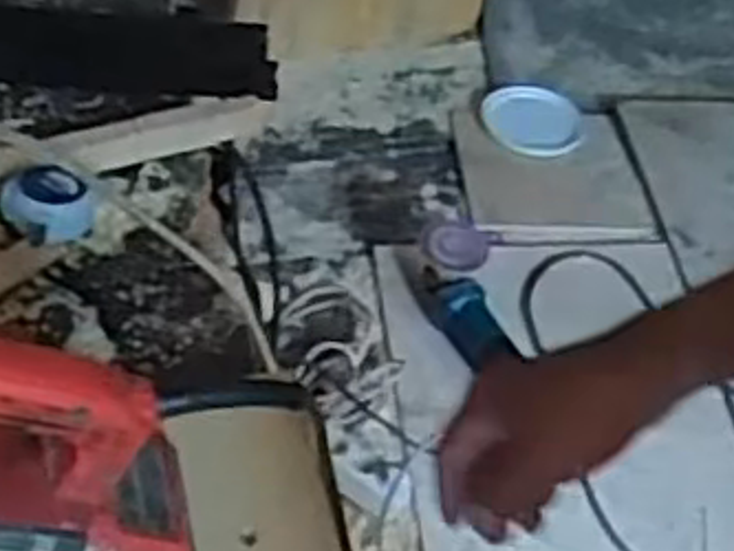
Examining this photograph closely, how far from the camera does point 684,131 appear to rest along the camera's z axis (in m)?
2.238

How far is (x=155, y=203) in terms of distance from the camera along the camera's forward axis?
2.784 feet

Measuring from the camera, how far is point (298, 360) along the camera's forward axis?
175.8cm

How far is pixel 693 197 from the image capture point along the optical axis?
6.987 feet

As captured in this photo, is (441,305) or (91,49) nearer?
(91,49)

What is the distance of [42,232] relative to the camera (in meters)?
0.780

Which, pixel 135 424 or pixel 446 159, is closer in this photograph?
pixel 135 424

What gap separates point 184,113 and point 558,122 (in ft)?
4.694

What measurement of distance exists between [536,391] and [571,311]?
4.416 feet

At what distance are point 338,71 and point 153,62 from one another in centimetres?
136.5

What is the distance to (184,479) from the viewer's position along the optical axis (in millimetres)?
665

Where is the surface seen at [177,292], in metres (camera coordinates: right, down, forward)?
(-0.119, 0.010, 0.807)

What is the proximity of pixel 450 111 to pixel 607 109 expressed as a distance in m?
0.275

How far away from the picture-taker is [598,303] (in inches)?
75.95

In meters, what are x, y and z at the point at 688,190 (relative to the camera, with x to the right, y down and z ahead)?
(0.532, -0.141, 2.135)

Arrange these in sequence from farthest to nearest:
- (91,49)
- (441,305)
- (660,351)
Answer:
1. (441,305)
2. (91,49)
3. (660,351)

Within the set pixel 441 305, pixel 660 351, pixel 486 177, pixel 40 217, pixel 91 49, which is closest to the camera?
pixel 660 351

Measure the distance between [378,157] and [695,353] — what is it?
5.263 ft

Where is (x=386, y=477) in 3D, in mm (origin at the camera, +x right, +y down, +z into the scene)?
(24, 250, 1611)

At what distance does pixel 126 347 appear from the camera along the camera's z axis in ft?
2.525

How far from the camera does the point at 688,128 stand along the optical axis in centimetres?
224.6

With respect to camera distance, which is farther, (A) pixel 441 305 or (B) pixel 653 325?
(A) pixel 441 305

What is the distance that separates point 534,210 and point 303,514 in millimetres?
1420
